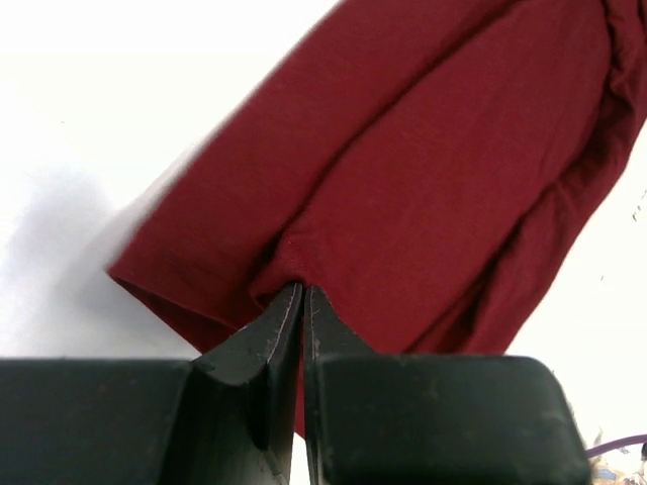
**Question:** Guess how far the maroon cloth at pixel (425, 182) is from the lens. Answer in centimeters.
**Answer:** approximately 19.7 cm

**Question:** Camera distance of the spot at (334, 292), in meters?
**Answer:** approximately 0.178 m

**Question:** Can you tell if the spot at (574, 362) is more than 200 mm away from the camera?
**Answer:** yes

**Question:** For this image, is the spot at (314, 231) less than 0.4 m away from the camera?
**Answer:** yes

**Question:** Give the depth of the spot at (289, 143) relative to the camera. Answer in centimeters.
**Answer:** approximately 15.4 cm

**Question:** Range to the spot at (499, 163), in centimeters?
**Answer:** approximately 23.9 cm

